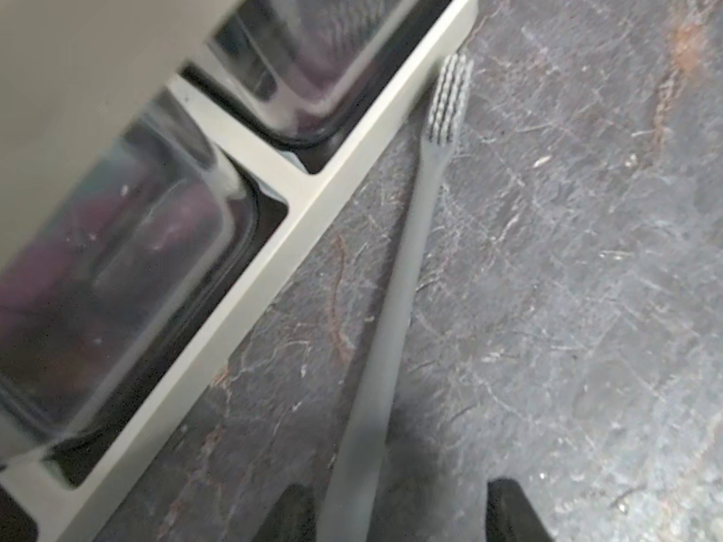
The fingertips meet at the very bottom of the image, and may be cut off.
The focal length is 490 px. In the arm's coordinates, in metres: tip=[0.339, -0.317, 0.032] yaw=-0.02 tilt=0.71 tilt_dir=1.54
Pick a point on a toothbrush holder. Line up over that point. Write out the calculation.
Toothbrush holder: at (176, 388)
Spot straight below the gripper: (398, 487)
Gap right in the image ≈ -0.047 m
Gap up in the image ≈ 0.021 m
Image right, in the arm's axes = (cos(yaw), sin(yaw)) = (cos(-0.02), sin(-0.02)) = (1.000, -0.020)
Image up, in the arm's axes = (-sin(yaw), cos(yaw)) = (0.020, 1.000)
Move = gap right · image right + gap up · image up = -0.047 · (1.000, -0.020) + 0.021 · (0.020, 1.000) = (-0.047, 0.022) m
Target = tip + move = (0.339, -0.317) + (-0.047, 0.022) = (0.292, -0.295) m
Length of the move = √((-0.047)² + 0.022²) = 0.052 m
Lined up before the move (within 0.02 m)? 0.052 ≥ 0.02, so no
